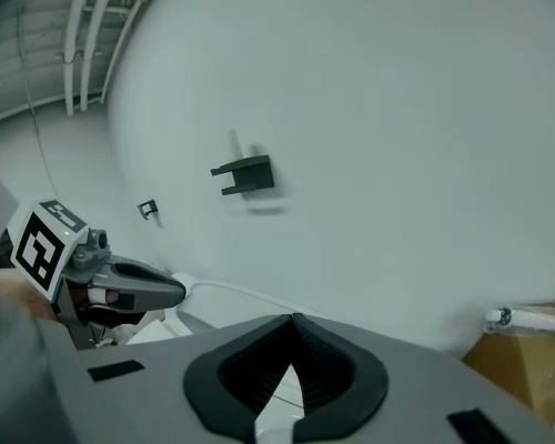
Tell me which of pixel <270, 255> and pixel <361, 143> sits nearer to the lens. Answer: pixel <361, 143>
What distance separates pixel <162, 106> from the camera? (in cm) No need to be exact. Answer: 69
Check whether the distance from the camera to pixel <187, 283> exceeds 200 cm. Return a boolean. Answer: False
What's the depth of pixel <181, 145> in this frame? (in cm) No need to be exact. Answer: 71
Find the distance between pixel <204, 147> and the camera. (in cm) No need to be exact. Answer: 62
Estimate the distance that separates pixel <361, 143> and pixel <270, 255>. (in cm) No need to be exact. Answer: 49
